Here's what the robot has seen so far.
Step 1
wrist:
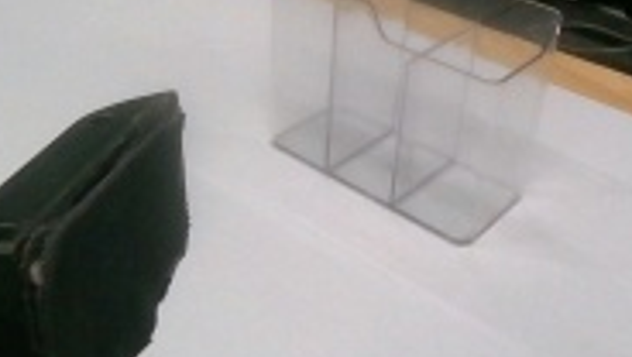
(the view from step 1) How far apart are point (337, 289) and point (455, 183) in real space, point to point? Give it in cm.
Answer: 6.8
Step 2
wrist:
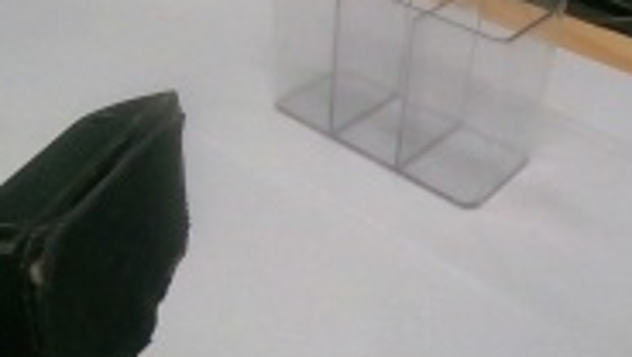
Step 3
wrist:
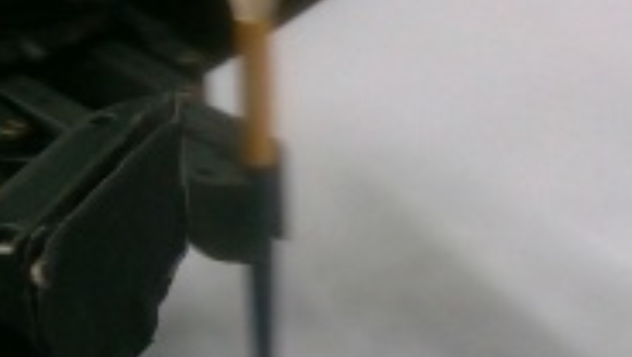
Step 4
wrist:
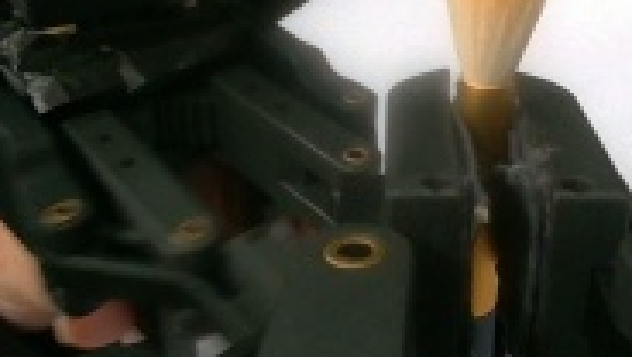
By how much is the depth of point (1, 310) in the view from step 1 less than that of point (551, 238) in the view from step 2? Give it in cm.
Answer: 25.0
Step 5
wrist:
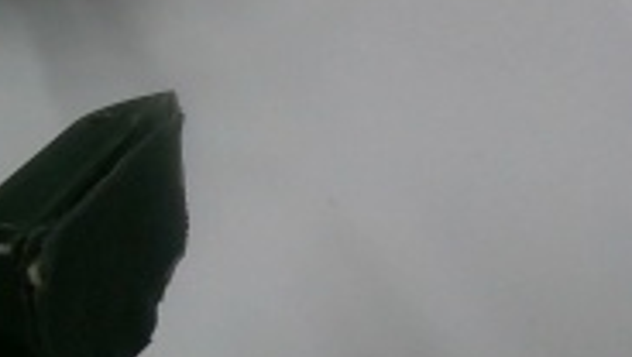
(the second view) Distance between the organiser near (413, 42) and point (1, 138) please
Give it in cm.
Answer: 19.8
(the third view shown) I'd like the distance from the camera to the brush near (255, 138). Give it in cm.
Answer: 16.2
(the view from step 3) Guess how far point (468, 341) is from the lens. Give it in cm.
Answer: 32.0
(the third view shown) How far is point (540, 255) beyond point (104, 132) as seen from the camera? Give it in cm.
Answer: 25.2
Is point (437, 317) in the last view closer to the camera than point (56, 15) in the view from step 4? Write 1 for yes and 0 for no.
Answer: 0
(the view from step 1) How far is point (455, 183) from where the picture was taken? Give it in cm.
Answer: 32.8
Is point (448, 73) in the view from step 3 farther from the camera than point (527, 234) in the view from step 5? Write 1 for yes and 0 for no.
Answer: 1
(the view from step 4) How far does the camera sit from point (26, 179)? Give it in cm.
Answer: 13.9
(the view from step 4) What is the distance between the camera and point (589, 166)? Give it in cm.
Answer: 7.7
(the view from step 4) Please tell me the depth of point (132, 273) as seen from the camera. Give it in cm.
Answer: 12.6
